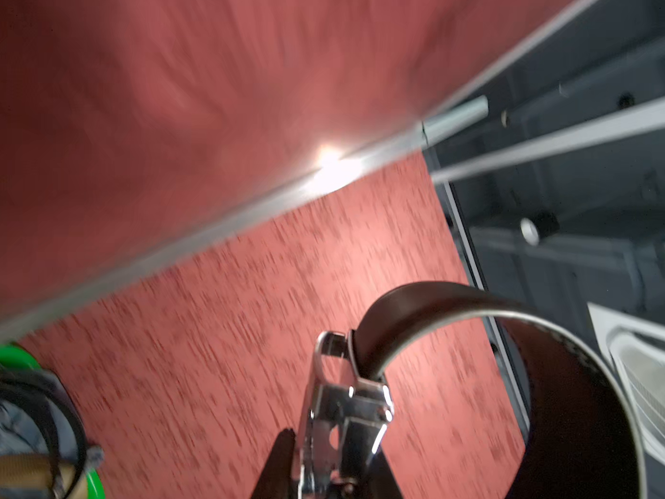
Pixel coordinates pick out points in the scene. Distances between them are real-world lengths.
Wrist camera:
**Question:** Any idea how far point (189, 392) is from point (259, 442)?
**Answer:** 17.4cm

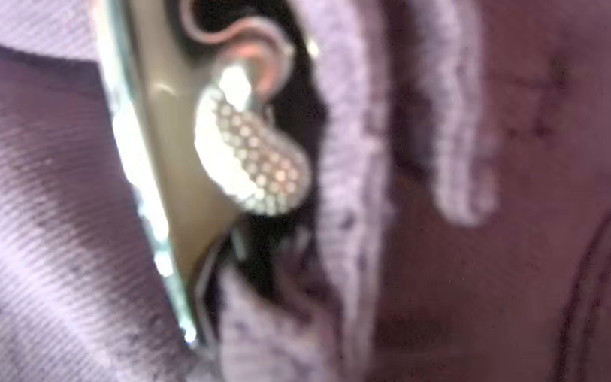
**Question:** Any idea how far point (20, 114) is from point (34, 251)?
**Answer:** 2.2cm

